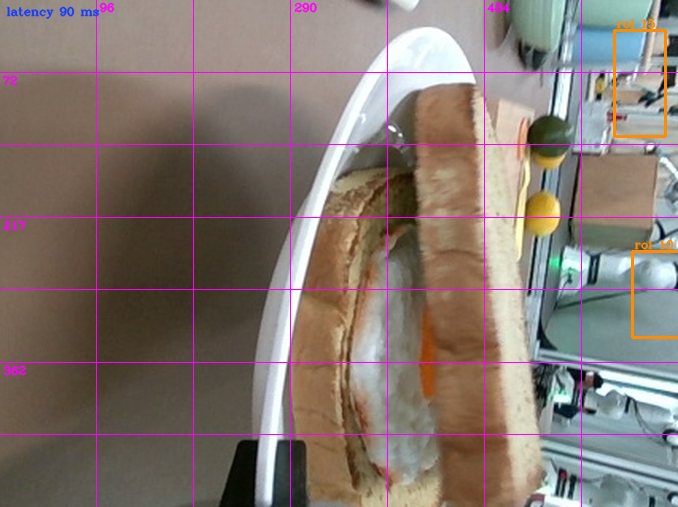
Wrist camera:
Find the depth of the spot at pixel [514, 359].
roughly 192 millimeters
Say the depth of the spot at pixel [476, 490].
roughly 170 millimeters
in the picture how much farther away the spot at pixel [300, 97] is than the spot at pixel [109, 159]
roughly 106 millimeters
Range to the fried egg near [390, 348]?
roughly 194 millimeters
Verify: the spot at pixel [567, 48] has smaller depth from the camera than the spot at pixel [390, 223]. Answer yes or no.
no
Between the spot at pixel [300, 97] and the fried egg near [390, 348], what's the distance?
roughly 141 millimeters
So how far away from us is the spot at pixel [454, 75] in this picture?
roughly 233 millimeters
